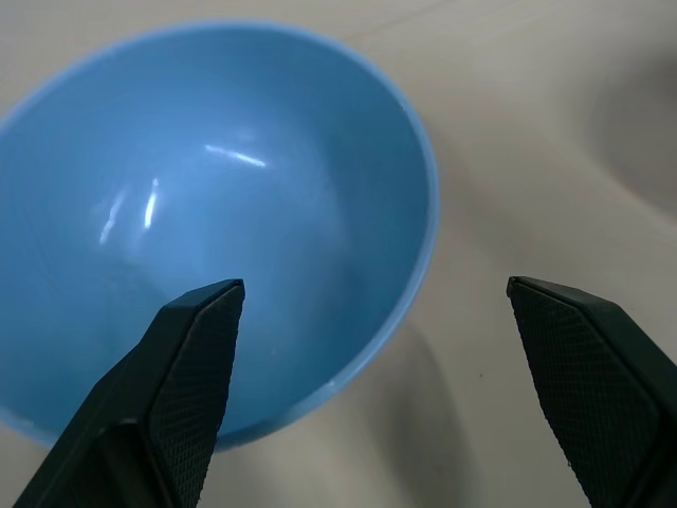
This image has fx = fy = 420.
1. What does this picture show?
It shows an open black two-fingered gripper over a pale surface with an empty blue bowl on it.
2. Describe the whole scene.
A shiny, empty blue bowl sits on a pale, cream-coloured surface, with part of it cut off at the left edge of the view. Two black gripper fingers with textured inner faces reach in from the bottom, one in front of the bowl and the other to its right. Soft shadows fall across the surface, and there is a darker blurry patch at the upper right.
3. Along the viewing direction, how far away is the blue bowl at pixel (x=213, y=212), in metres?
0.174 m from the camera.
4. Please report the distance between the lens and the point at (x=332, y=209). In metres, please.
Looks like 0.164 m.
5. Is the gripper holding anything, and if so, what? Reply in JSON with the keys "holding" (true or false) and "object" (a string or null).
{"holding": false, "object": null}
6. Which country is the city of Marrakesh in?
Marrakesh is in Morocco.
